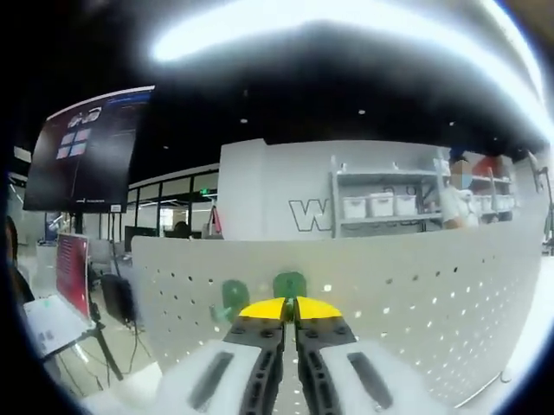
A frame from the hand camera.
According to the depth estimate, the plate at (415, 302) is 0.12 metres from the camera.
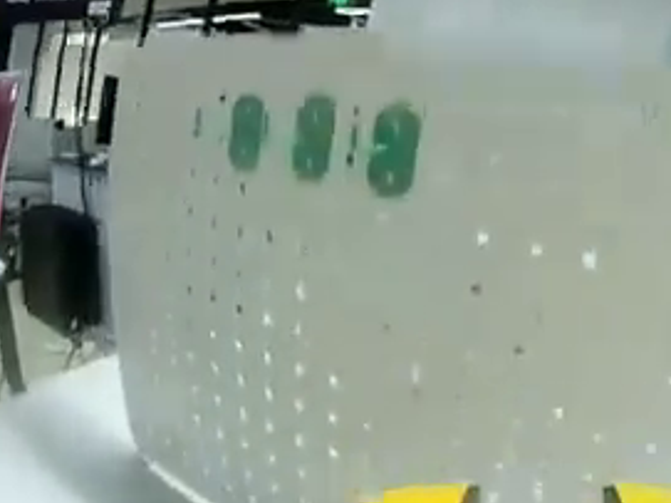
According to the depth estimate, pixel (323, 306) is 0.30 metres from the camera.
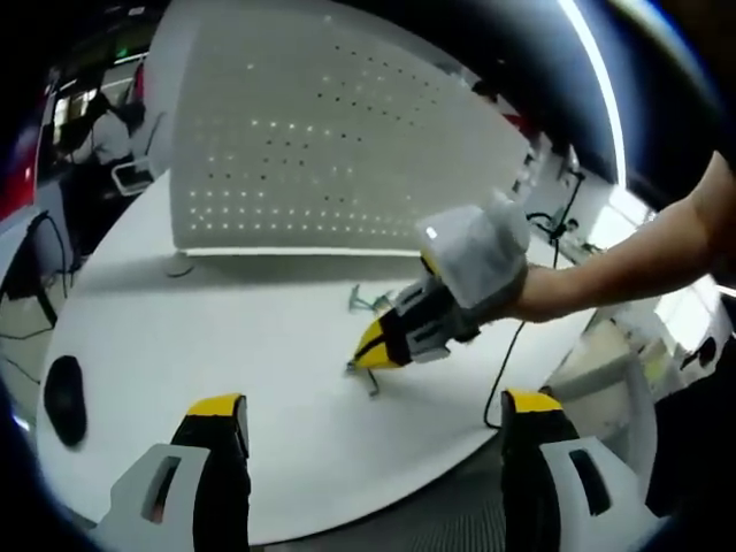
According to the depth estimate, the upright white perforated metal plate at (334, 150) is 0.32 metres from the camera.
